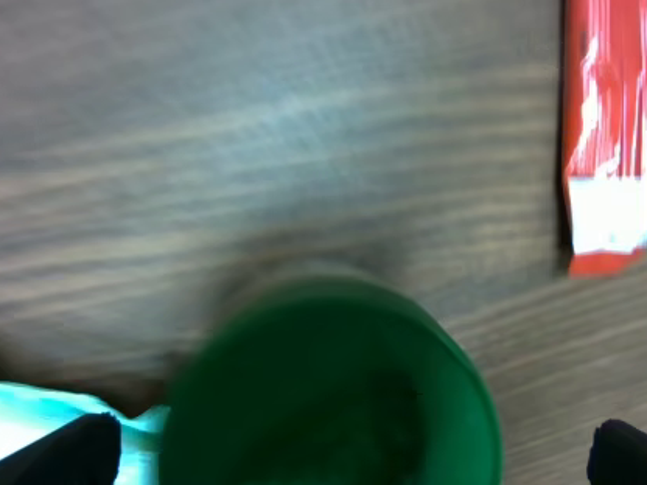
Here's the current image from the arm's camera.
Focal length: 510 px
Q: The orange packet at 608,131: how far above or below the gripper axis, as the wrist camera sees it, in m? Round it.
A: 0.04 m up.
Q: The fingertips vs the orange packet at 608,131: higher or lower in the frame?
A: Lower.
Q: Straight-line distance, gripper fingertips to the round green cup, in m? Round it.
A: 0.01 m.
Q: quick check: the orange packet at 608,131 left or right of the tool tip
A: Right.
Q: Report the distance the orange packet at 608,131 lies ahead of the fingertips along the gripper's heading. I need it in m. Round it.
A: 0.10 m.
